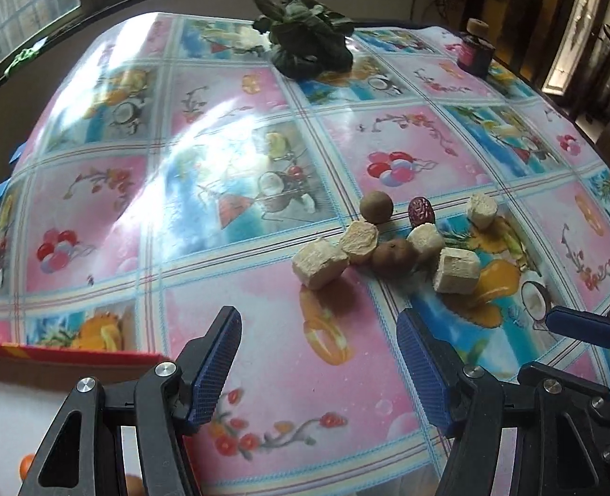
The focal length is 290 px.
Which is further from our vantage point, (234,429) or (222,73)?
(222,73)

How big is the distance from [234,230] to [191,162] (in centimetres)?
9.1

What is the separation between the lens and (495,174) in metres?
0.23

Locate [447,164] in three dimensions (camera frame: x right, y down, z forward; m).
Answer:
(0.125, -0.073, 0.229)

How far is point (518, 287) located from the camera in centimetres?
16.8

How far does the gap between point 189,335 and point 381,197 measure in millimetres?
149

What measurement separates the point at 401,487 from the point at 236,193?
0.23m

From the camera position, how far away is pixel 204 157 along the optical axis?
24.1 cm

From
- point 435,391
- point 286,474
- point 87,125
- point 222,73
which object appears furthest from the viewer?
point 222,73

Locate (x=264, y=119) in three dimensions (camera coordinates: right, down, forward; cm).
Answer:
(-4.1, -12.6, 26.6)

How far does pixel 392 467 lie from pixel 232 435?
0.286 ft

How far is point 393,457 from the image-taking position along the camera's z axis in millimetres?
121

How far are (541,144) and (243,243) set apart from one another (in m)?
0.36

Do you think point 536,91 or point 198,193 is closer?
point 198,193

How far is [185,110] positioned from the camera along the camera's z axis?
10.82 inches

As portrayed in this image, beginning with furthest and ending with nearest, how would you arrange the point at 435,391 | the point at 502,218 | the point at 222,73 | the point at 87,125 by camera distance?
1. the point at 222,73
2. the point at 87,125
3. the point at 502,218
4. the point at 435,391

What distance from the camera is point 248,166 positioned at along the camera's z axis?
231mm

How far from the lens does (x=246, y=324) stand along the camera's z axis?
165mm

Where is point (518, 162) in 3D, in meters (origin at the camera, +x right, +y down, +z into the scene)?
(0.221, -0.089, 0.235)

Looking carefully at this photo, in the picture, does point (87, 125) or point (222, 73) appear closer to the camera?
point (87, 125)

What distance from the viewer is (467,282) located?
154 mm

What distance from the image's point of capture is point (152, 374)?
0.242ft

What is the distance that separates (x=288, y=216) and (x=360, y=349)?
101mm
